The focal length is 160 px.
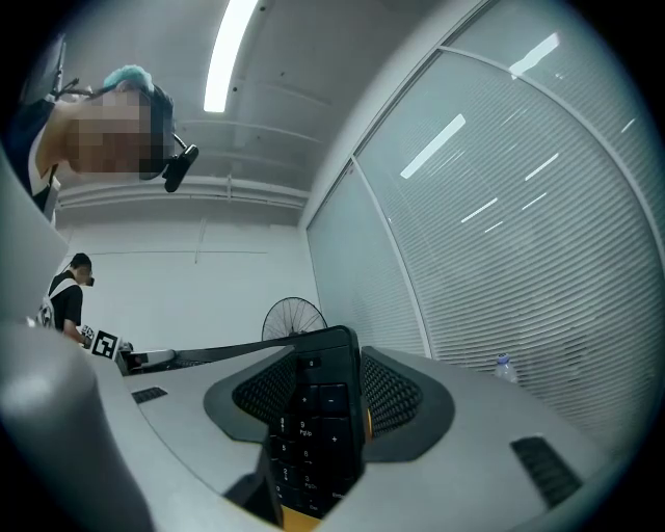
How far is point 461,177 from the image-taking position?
52.7cm

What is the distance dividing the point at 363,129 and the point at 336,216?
79.4cm

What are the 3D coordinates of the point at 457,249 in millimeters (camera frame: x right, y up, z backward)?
(540, 67, -575)

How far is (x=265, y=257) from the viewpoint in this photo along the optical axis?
1.790m

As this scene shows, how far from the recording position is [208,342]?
3.760 feet

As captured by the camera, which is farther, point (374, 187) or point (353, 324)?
point (353, 324)

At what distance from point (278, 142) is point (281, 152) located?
130 mm

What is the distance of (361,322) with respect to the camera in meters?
1.121

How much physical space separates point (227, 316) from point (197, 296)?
362 mm

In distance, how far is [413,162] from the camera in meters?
0.735

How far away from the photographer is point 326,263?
1570 millimetres

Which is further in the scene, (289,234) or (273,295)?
(289,234)

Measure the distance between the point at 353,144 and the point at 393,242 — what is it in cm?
94.5

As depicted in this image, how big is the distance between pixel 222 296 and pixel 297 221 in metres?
1.425

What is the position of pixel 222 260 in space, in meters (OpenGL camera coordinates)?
(-1.214, 0.056, -1.531)

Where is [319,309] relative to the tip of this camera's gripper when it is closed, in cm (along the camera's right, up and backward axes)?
(-14.0, -42.7, -157.6)

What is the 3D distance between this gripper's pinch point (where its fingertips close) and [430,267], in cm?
75.7

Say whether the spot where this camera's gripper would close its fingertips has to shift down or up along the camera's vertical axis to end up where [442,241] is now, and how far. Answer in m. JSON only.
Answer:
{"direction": "up", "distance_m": 0.163}

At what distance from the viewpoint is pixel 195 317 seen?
1177 mm

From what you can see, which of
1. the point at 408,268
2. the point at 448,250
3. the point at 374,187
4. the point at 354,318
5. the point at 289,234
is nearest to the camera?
the point at 448,250

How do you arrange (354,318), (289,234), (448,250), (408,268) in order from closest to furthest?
(448,250) → (408,268) → (354,318) → (289,234)

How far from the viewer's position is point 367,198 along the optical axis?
1070mm

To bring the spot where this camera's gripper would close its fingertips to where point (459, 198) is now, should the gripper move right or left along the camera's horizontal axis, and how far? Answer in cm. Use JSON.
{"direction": "right", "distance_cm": 56.4}

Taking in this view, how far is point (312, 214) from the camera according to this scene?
183.6 cm

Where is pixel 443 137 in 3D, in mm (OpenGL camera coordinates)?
(552, 640, -560)

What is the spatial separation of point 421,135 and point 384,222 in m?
0.562

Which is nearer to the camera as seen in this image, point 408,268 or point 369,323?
point 408,268
